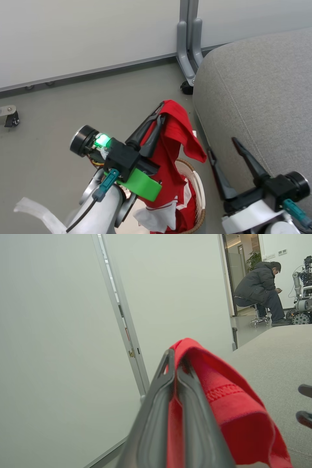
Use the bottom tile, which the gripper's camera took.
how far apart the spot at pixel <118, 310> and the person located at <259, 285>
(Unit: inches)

97.3 inches

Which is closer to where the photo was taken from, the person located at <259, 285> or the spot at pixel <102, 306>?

The spot at pixel <102, 306>

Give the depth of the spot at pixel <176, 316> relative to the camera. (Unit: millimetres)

1038 millimetres

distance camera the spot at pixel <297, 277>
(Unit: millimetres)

2190 millimetres

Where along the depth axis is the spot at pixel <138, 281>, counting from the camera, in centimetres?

86.9 centimetres

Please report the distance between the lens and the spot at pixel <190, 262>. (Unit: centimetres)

108.6 centimetres

